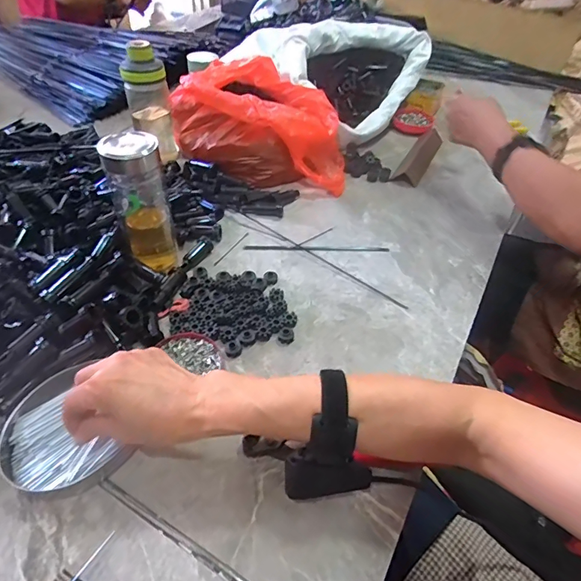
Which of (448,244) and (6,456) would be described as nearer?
(6,456)

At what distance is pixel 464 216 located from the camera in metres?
0.708

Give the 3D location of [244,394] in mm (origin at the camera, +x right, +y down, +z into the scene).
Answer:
(-36, 83, 332)

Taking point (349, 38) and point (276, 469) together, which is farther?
point (349, 38)

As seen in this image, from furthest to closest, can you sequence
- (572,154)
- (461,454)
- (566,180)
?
(572,154) → (566,180) → (461,454)

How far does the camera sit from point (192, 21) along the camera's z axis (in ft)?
4.569

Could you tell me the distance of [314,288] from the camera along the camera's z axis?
566mm

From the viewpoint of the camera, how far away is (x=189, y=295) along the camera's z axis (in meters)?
0.532

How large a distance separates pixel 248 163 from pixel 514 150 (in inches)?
15.47

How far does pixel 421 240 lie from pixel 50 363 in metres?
0.522

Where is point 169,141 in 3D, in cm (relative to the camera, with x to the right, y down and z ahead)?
(-21.5, -26.4, 74.5)

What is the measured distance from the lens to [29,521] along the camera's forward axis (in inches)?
13.88

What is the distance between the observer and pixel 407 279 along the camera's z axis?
0.584 m

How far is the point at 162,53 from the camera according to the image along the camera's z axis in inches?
36.15

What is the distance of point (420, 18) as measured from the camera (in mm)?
1215

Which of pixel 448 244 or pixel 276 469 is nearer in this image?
pixel 276 469

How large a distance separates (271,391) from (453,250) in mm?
420

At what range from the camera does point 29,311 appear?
1.464 ft

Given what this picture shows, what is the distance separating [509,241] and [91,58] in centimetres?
101.8

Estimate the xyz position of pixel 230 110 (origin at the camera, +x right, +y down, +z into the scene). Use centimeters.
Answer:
(-9.5, -28.6, 66.9)

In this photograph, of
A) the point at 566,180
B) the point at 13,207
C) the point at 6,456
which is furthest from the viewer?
the point at 13,207

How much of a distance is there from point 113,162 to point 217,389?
27.9cm

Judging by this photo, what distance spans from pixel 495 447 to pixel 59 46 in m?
1.201
